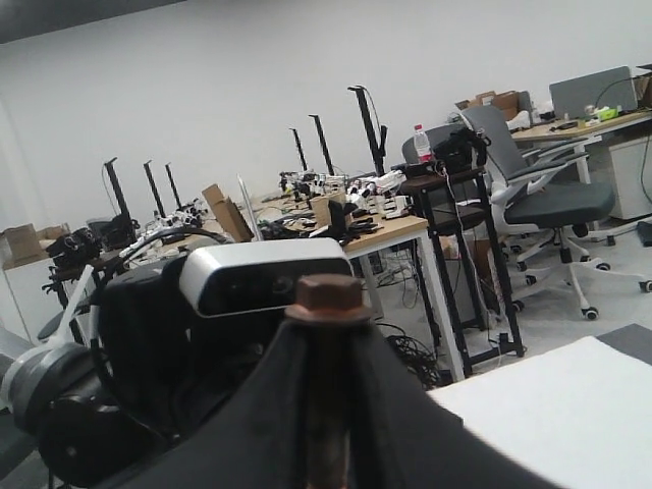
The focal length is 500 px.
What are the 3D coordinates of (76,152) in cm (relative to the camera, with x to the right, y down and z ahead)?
(-219.6, -60.6, 442.4)

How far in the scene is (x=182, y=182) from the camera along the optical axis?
4502mm

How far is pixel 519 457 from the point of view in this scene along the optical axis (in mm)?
541

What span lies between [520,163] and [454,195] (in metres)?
0.61

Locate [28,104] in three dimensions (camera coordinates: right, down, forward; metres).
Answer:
(-2.590, -1.013, 4.367)

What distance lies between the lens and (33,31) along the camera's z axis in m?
4.36

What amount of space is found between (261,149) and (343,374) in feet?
14.71

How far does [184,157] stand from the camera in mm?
4479

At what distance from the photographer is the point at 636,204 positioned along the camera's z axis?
3290mm

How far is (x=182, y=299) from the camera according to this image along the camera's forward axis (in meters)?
0.22

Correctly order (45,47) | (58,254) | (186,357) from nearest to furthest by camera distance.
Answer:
(186,357) < (58,254) < (45,47)

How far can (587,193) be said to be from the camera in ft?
8.24

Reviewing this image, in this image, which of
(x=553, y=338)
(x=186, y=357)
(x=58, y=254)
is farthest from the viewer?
(x=58, y=254)

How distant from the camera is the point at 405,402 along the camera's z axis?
0.269ft

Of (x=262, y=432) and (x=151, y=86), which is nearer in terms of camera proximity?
(x=262, y=432)

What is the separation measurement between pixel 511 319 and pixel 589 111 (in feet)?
6.37

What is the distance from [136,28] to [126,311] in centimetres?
474.6

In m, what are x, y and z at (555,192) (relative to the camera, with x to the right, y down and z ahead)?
(1.233, -0.158, 2.711)

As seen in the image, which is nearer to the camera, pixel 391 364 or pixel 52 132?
pixel 391 364

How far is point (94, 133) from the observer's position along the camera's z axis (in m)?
4.42

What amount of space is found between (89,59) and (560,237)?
400.4cm

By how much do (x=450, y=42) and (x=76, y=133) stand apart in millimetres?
3382

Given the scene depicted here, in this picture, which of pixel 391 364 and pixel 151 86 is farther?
pixel 151 86
